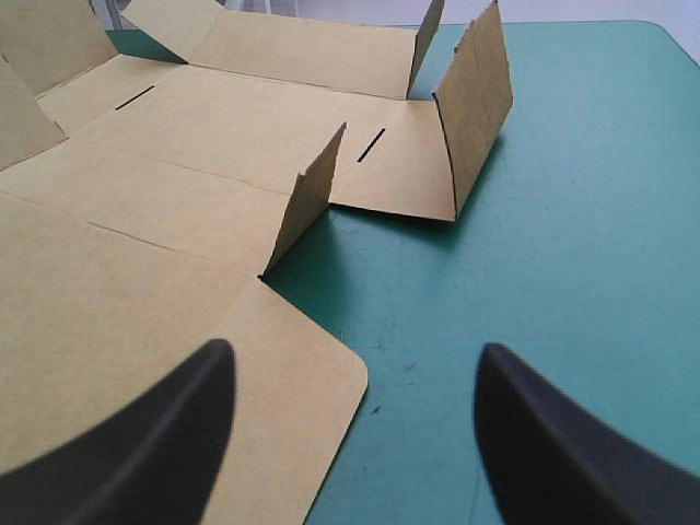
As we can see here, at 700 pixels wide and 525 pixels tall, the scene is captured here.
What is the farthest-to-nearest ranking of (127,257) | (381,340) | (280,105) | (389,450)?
(280,105) → (127,257) → (381,340) → (389,450)

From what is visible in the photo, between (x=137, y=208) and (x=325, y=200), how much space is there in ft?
0.500

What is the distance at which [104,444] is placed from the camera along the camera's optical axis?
0.254ft

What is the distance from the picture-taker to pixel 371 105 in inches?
21.61

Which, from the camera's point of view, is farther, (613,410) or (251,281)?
(251,281)

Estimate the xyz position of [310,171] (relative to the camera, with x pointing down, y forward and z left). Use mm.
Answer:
(-39, 320, 23)

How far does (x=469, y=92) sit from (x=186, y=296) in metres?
0.246

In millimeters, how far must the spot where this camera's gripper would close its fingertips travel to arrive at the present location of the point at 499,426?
33

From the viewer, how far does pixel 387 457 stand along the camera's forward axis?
272 mm

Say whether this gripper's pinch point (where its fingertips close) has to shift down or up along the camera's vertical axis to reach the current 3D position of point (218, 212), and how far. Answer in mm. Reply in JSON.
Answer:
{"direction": "up", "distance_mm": 51}

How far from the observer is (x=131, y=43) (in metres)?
0.695

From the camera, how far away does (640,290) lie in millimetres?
352

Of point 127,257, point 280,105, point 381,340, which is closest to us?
point 381,340

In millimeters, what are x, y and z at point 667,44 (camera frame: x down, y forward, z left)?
(-227, 641, -375)

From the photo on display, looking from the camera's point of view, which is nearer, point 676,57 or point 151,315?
point 151,315

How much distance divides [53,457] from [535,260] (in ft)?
1.134

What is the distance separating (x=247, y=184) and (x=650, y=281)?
0.307m

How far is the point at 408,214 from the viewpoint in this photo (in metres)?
0.416

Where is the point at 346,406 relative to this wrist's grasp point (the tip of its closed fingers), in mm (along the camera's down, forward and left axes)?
(59, 170, 3)

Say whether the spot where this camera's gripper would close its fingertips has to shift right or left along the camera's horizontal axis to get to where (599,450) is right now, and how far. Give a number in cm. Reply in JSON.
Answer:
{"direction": "right", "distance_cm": 3.5}

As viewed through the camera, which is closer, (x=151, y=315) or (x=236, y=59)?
(x=151, y=315)

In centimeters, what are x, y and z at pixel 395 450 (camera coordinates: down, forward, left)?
(10.8, 27.5, -2.4)

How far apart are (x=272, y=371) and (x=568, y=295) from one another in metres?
0.193

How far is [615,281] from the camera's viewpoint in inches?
14.12

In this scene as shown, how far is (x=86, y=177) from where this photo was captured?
46.6 cm

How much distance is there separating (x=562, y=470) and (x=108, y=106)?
587mm

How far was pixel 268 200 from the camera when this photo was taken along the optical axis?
1.429 feet
